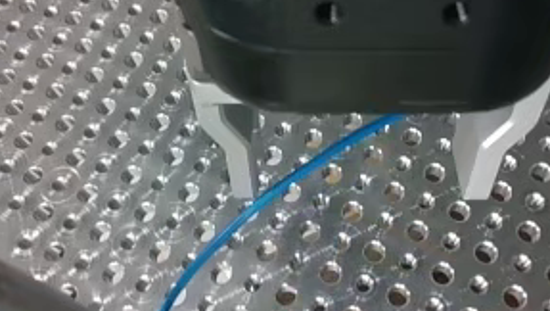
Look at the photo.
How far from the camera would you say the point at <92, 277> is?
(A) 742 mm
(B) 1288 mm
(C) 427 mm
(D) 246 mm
(D)
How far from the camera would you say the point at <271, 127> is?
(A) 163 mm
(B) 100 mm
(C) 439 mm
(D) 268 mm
(D)
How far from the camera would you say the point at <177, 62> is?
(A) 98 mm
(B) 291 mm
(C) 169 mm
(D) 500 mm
(B)
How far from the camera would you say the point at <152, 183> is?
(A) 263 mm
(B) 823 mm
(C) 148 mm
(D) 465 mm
(A)
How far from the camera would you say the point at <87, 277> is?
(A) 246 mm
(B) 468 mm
(A)
